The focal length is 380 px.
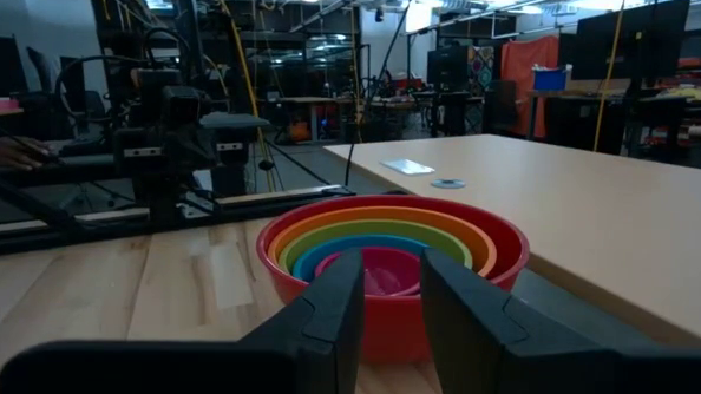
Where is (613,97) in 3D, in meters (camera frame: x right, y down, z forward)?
(1.871, -0.711, 2.695)

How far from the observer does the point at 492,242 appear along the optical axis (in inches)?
14.89

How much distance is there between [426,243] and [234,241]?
0.36m

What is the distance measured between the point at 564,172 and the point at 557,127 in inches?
117.26

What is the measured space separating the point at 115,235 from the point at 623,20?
9.738ft

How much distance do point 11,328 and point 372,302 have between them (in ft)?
1.40

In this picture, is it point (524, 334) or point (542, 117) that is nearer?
point (524, 334)

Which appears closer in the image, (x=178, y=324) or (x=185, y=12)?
(x=178, y=324)

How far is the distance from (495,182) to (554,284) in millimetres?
418

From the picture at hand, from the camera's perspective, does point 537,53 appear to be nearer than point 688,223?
No

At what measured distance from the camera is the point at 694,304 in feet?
1.23

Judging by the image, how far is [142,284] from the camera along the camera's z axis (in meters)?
0.52

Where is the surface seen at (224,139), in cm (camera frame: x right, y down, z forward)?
(-19.9, -9.0, 60.5)

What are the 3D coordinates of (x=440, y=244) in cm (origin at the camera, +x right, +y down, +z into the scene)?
(10.1, 5.4, 42.7)

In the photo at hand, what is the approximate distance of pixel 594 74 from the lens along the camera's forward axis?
258.6cm

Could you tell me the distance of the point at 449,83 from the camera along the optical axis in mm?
4362

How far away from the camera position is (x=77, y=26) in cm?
442.5

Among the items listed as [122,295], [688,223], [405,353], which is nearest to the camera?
[405,353]

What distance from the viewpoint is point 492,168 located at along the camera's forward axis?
999 mm

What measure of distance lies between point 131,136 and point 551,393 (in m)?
0.57

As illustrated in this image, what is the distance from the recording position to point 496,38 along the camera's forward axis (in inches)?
226.86

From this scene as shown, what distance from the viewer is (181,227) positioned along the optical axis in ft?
2.37

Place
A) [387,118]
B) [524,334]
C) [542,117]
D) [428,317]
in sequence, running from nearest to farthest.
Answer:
[524,334] → [428,317] → [542,117] → [387,118]
